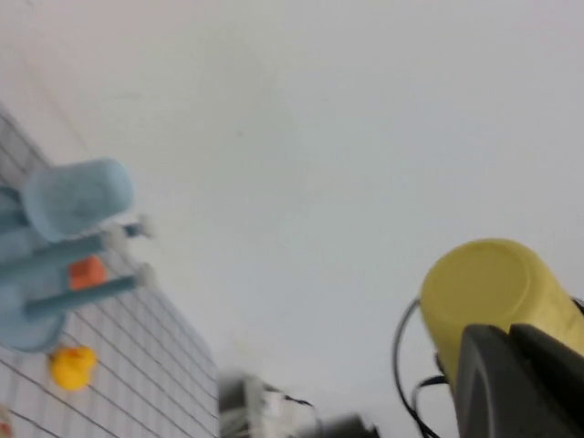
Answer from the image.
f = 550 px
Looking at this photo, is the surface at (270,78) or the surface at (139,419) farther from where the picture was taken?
the surface at (139,419)
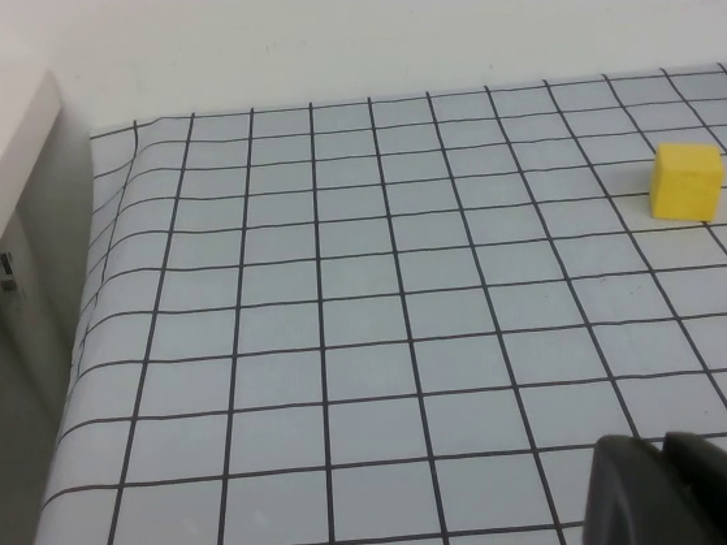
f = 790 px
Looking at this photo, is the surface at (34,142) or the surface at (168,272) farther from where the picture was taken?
the surface at (34,142)
